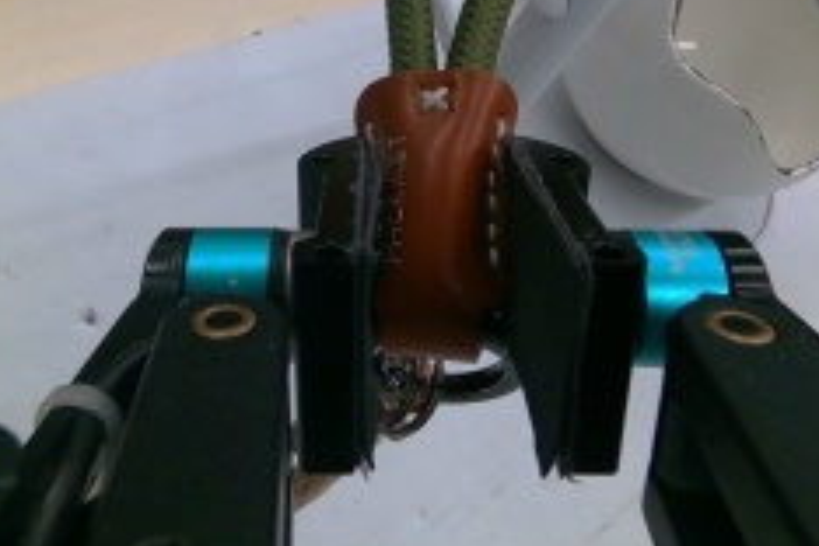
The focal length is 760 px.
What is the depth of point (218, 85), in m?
0.318
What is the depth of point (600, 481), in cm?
27.6
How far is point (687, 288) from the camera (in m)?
0.080
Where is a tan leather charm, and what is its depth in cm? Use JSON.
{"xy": [439, 117], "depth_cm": 10.6}
